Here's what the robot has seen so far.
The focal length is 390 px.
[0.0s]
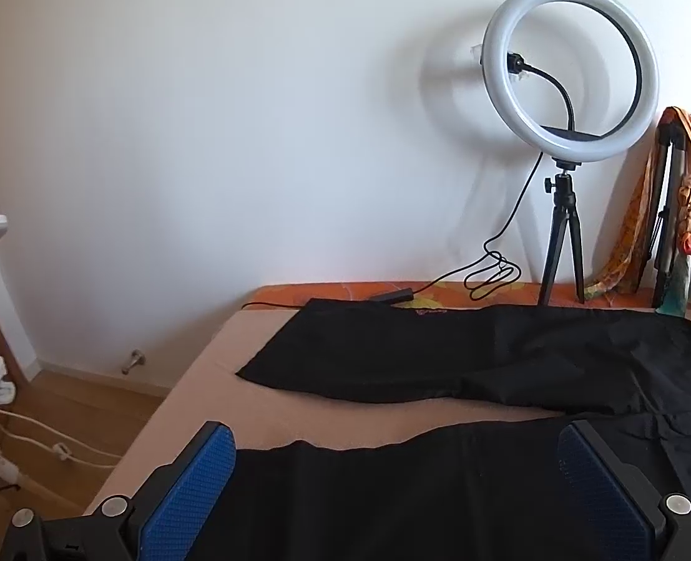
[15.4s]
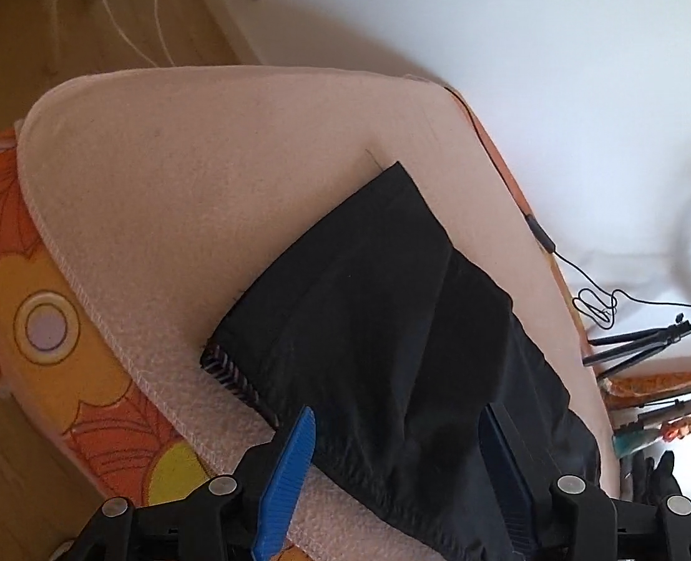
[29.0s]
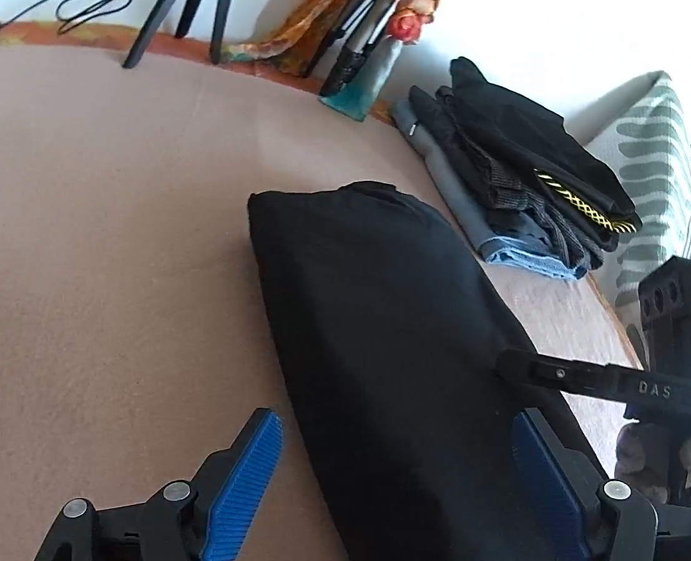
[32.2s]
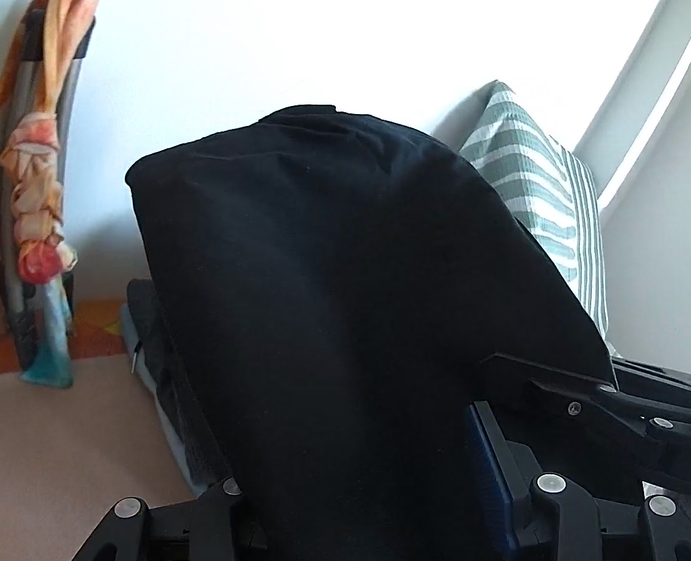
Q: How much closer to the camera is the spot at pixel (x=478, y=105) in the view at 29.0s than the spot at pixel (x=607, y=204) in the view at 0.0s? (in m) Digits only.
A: 0.111
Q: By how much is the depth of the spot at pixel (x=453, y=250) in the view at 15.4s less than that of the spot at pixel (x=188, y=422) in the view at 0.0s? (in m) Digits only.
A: 0.120
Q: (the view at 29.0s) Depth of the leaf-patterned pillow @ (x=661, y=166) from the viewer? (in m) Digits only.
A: 0.515
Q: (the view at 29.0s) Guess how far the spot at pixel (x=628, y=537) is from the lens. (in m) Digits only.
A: 0.044
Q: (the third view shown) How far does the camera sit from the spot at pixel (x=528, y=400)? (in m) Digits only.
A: 0.191
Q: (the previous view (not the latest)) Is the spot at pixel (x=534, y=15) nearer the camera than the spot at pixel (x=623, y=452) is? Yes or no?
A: No
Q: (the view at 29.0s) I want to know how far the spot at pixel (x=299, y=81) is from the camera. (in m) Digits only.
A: 0.407
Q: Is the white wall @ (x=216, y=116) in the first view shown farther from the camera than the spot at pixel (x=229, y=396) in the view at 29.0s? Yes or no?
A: Yes
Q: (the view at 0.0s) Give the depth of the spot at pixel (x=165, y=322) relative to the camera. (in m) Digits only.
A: 0.859
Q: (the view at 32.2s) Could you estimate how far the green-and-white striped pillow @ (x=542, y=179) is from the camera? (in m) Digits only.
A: 0.531
